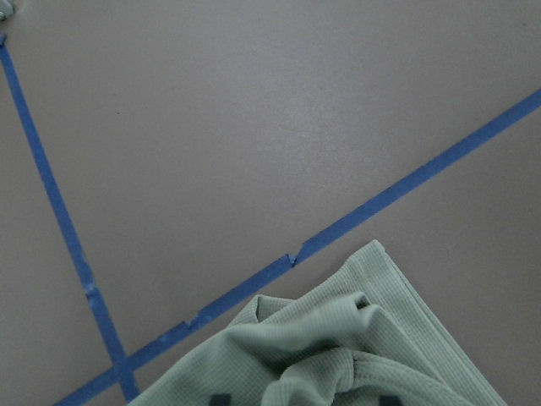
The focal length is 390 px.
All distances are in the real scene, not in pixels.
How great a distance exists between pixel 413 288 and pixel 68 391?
0.22 m

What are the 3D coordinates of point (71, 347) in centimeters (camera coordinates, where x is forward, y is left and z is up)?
(25.0, 12.8, -9.3)

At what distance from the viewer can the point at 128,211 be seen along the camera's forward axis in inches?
11.15

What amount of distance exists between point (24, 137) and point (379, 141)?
295 mm

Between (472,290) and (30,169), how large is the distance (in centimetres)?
33.4

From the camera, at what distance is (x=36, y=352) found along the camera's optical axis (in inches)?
9.99

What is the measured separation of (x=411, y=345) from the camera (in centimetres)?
20.7

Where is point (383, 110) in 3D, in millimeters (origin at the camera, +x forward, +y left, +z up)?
(270, -77, 63)

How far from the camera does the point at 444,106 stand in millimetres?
266

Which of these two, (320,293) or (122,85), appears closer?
(320,293)

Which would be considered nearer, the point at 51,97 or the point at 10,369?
the point at 10,369

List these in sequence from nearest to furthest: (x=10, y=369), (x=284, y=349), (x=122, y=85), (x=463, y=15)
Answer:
(x=284, y=349)
(x=10, y=369)
(x=463, y=15)
(x=122, y=85)

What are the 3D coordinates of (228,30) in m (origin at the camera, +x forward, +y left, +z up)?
(0.335, 0.037, 0.147)

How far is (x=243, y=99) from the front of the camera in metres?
0.30

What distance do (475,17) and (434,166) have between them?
133mm

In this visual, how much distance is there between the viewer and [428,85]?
0.28 metres

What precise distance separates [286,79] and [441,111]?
114mm

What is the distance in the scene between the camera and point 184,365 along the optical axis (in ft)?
0.71

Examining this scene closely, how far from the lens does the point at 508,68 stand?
0.27 meters

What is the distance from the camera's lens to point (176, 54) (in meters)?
0.34

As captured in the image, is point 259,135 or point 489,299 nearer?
point 489,299

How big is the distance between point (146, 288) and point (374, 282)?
0.473ft

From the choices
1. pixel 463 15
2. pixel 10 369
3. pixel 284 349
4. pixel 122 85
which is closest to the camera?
pixel 284 349
